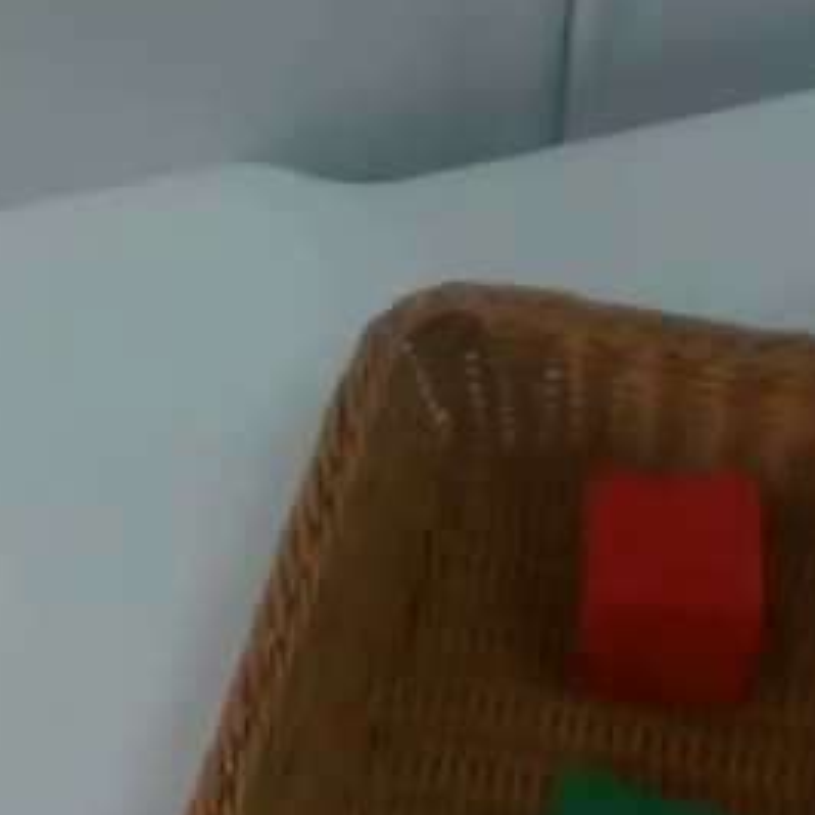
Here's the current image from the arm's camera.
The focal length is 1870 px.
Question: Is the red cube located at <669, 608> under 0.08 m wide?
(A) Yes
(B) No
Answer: A

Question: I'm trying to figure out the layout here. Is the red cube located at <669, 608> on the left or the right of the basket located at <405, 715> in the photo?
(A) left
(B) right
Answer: B

